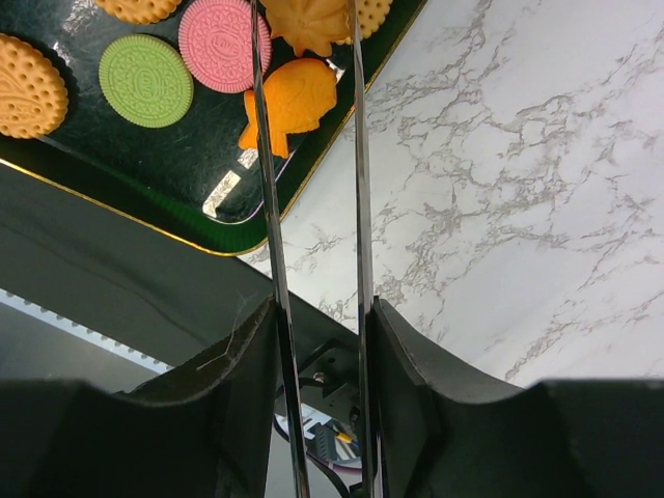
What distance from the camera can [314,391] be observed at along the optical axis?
0.352 m

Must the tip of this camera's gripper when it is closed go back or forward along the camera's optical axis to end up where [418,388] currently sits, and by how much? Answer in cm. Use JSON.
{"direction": "back", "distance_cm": 7.9}

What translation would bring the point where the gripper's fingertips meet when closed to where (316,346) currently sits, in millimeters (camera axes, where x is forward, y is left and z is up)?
(184, 9, -58)

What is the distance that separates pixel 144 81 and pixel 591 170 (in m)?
0.279

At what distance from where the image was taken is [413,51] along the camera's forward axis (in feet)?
0.715

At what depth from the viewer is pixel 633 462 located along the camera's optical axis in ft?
0.098

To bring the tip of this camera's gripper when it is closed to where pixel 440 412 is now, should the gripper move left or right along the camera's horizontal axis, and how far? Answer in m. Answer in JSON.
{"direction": "right", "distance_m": 0.017}

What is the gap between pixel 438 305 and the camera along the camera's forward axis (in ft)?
1.058

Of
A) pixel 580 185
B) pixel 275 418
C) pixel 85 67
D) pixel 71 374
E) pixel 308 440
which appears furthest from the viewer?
pixel 308 440

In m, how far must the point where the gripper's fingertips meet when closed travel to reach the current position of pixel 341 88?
0.125

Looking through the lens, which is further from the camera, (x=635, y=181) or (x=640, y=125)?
(x=635, y=181)

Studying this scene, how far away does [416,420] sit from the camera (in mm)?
69

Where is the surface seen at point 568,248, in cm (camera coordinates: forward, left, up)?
(30.4, -18.0, 0.1)

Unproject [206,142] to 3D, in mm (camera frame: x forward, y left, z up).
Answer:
(228, 70, 61)

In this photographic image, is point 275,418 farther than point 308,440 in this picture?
No

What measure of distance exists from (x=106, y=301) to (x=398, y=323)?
0.792 ft

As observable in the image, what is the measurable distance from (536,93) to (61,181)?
0.272m

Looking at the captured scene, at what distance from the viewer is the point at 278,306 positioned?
0.135 metres

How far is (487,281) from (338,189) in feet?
0.471

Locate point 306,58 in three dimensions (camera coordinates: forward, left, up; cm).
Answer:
(20.1, 1.2, 9.5)

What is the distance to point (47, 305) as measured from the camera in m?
0.277

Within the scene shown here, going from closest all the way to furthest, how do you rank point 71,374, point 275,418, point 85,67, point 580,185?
point 85,67 < point 580,185 < point 71,374 < point 275,418

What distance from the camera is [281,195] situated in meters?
0.242

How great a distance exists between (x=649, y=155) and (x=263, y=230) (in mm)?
261

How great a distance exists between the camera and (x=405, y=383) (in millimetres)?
80

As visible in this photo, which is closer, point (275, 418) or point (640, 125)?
point (640, 125)

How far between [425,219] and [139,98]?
0.186m
